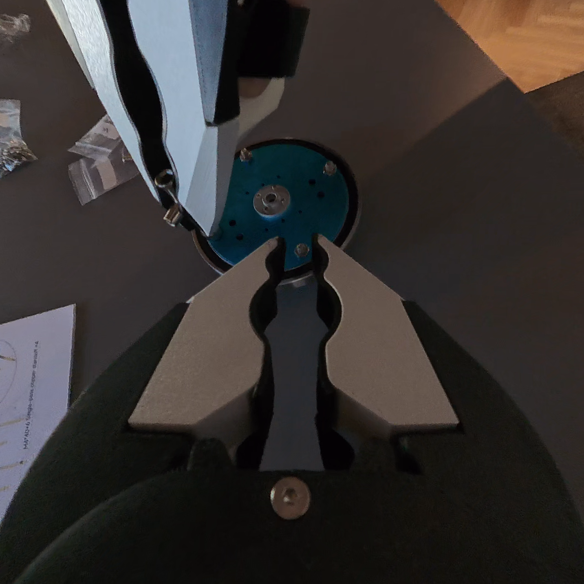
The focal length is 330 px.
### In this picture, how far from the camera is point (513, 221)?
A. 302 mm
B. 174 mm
B. 174 mm

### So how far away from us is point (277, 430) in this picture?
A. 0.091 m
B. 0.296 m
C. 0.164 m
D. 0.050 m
C. 0.164 m

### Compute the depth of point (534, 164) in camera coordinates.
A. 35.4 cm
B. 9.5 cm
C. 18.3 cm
C. 18.3 cm

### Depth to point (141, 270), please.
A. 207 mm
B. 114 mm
A. 207 mm

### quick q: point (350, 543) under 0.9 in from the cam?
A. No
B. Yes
A. No

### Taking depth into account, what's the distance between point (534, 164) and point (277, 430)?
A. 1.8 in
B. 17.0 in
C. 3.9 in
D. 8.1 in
D. 8.1 in

